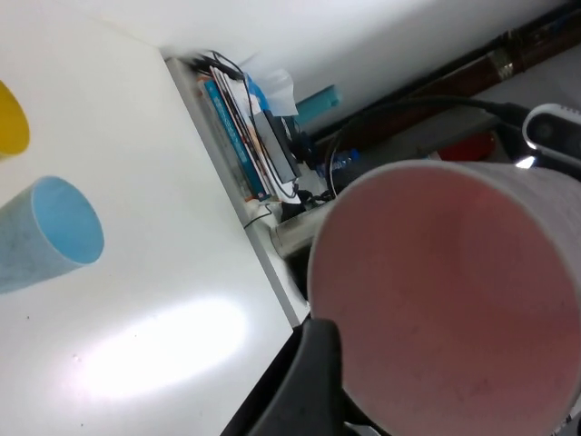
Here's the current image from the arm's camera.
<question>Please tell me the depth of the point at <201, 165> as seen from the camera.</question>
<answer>About 105.9 centimeters.</answer>
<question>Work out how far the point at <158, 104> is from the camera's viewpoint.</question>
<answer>Its depth is about 100.2 centimeters.</answer>
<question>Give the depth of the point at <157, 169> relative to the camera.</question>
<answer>The point at <157, 169> sits about 86.4 centimeters away.</answer>
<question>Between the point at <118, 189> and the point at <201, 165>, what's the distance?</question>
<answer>I'd say 34.6 centimeters.</answer>
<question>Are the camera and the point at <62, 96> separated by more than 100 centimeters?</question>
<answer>no</answer>
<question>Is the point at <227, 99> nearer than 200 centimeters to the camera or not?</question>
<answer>yes</answer>
